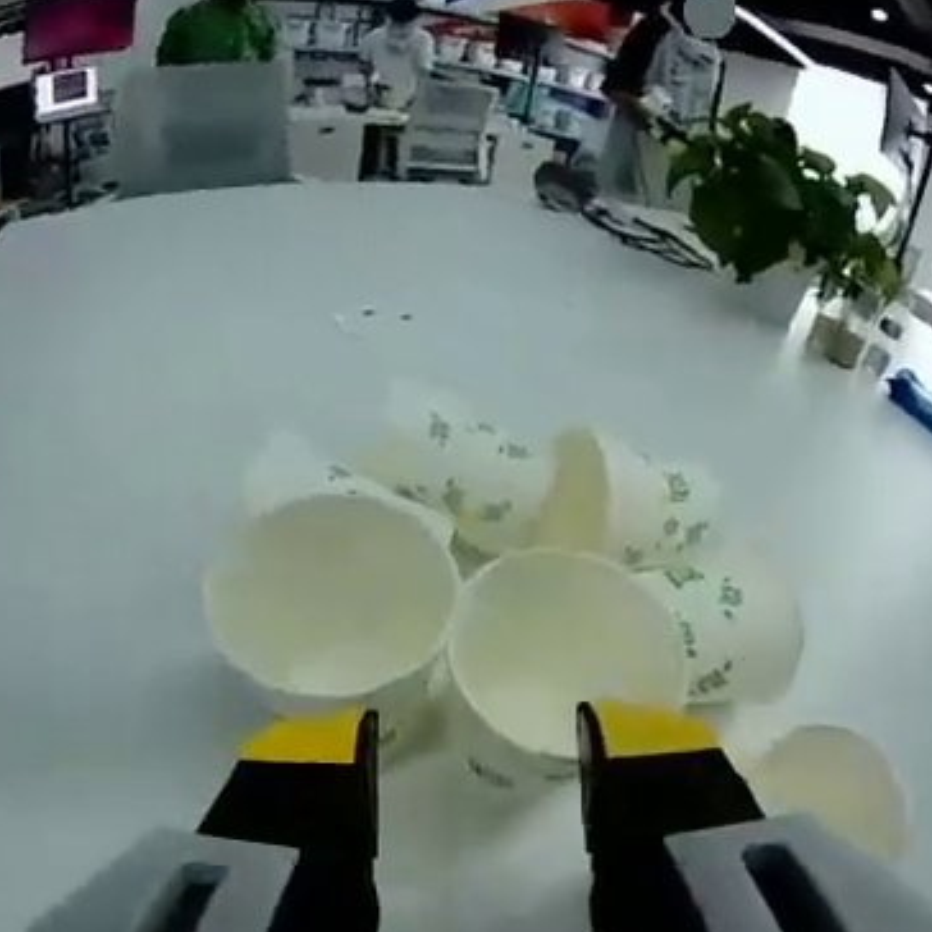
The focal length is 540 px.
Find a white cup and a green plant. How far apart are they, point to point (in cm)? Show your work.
White cup: pixel (444, 457), depth ≈ 23.7 cm
Green plant: pixel (774, 200), depth ≈ 55.9 cm
Difference in the image plane ≈ 51.7 cm
Depth difference = 55.9 - 23.7 = 32.2 cm
Distance = √(difference in the image plane² + depth difference²) = √(51.7² + 32.2²) = 60.9 cm
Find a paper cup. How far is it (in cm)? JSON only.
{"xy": [556, 628], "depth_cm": 15.9}
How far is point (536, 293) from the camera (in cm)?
58.4
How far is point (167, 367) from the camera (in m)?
0.358
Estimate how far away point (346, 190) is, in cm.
87.0
